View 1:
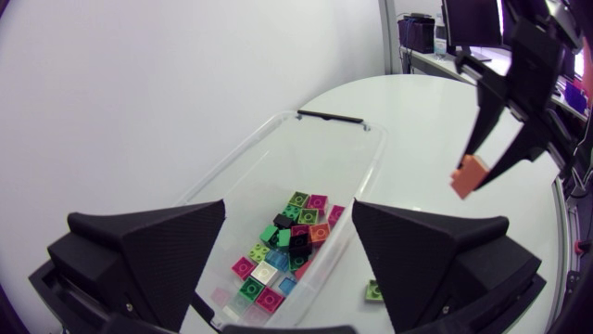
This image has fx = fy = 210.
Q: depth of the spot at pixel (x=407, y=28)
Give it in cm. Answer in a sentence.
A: The camera is separated from the spot at pixel (x=407, y=28) by 99.5 centimeters.
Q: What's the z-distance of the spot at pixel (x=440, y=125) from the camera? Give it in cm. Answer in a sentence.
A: In this image, the depth of the spot at pixel (x=440, y=125) is roughly 48.3 centimeters.
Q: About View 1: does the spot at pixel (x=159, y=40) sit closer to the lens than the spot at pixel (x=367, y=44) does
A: Yes.
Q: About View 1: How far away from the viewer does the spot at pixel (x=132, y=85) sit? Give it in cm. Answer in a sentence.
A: The camera is separated from the spot at pixel (x=132, y=85) by 32.9 centimeters.
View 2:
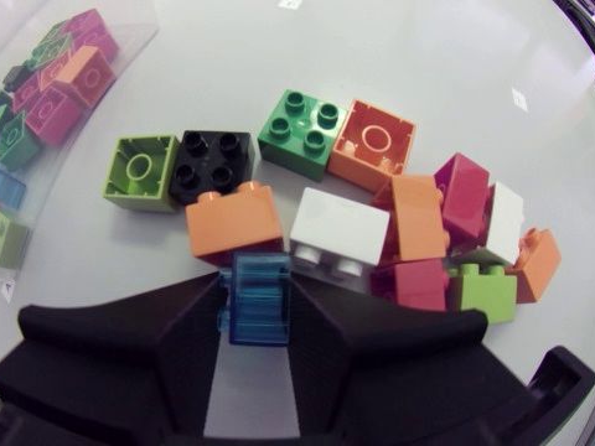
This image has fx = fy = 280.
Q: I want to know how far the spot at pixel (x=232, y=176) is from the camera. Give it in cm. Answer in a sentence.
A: Relative to the camera, the spot at pixel (x=232, y=176) sits at a depth of 10.8 centimeters.
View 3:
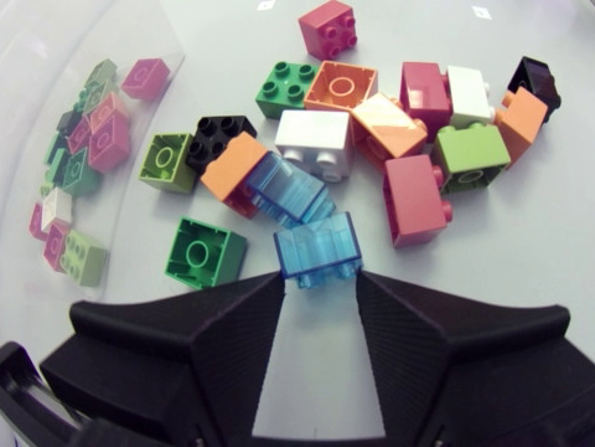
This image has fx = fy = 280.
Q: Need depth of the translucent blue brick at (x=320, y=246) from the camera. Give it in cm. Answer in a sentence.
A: From where the picture was taken, the translucent blue brick at (x=320, y=246) is about 10.8 centimeters away.
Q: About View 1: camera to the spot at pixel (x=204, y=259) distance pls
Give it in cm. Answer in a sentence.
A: The camera sees the spot at pixel (x=204, y=259) at a depth of 8.0 centimeters.
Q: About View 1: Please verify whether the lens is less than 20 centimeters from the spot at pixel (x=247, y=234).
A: No.
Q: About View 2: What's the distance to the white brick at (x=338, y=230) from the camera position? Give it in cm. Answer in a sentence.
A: The range from the camera to the white brick at (x=338, y=230) is 9.4 centimeters.
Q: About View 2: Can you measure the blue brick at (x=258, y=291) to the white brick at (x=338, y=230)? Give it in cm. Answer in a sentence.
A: distance from the blue brick at (x=258, y=291) to the white brick at (x=338, y=230) is roughly 3.3 centimeters
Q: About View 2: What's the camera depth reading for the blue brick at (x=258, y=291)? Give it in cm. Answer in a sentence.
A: The distance between the lens and the blue brick at (x=258, y=291) is 8.7 centimeters.
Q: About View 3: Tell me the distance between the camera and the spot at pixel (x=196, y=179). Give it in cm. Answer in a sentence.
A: The spot at pixel (x=196, y=179) has a depth from the camera of 16.8 centimeters.
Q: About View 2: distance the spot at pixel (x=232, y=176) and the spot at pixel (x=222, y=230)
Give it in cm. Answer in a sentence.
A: The vector from the spot at pixel (x=232, y=176) to the spot at pixel (x=222, y=230) has a length of 2.6 centimeters.
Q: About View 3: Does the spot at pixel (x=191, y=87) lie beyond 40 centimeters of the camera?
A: No.
